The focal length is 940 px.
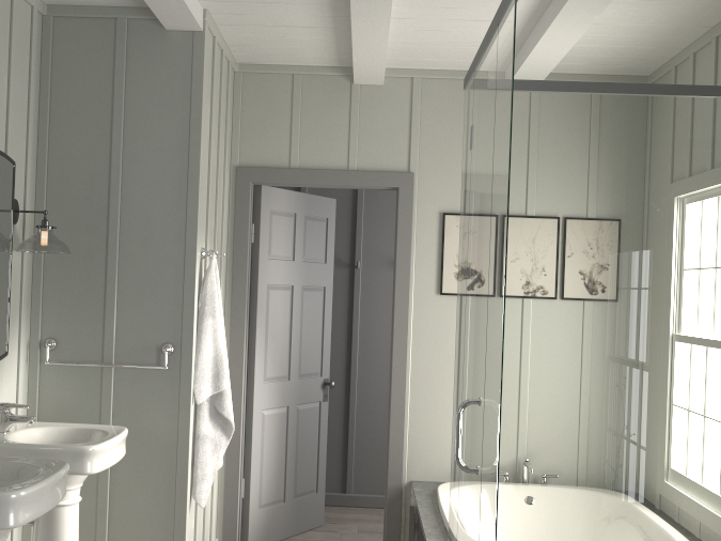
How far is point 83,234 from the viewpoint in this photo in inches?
170

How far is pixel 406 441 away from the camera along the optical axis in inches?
209

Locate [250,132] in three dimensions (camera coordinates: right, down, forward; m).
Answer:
(-0.62, -0.79, 5.36)

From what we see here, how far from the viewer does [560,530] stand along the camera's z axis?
2444mm

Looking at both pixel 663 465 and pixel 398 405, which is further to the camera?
pixel 398 405

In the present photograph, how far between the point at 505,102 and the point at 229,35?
255 centimetres

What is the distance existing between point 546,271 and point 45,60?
9.37ft

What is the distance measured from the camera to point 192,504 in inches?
177

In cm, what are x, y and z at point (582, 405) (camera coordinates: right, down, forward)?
(57, 35, 245)

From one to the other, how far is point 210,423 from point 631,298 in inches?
100

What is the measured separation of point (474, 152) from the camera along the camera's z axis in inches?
128

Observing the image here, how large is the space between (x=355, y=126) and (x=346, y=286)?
62.7 inches

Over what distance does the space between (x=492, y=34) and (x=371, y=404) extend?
4.10 m

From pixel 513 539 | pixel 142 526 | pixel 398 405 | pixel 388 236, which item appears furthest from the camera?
pixel 388 236

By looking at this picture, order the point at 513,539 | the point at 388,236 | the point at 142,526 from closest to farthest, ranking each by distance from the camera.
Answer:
the point at 513,539 → the point at 142,526 → the point at 388,236

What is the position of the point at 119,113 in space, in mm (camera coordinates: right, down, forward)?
(-1110, -719, 4318)

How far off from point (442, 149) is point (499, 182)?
276 cm

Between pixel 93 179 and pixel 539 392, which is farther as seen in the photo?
pixel 93 179

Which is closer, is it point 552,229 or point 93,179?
point 552,229

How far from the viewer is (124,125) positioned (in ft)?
14.2

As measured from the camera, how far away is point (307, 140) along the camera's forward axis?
17.6 feet

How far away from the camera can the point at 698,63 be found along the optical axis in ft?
8.09

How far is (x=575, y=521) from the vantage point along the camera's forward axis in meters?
2.44
